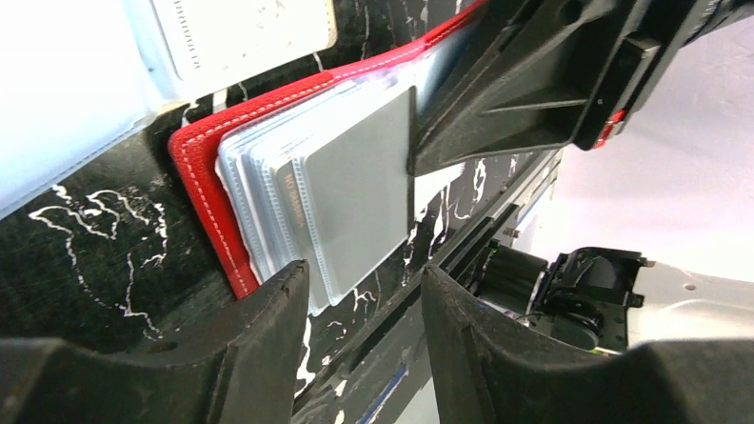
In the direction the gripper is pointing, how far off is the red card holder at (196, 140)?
That'd be 0.015 m.

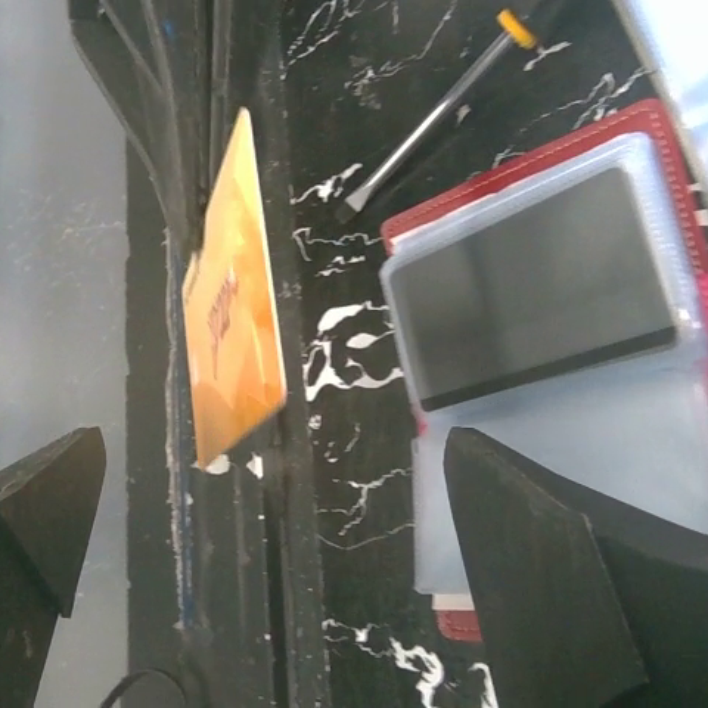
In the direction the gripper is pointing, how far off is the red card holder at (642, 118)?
That'd be 0.098 m.

